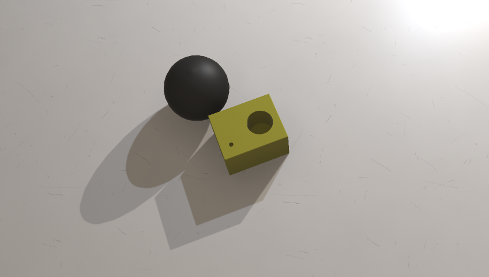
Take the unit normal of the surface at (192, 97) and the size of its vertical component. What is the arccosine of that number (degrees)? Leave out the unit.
47

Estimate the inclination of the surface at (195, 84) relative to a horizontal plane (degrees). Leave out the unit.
24

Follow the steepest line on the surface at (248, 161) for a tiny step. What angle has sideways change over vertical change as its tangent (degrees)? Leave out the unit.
0

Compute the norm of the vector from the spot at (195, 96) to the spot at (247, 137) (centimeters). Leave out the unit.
6

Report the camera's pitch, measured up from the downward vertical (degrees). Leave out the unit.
26

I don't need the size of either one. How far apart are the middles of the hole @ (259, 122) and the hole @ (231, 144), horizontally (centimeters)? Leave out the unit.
4

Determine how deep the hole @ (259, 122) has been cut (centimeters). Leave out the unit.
3

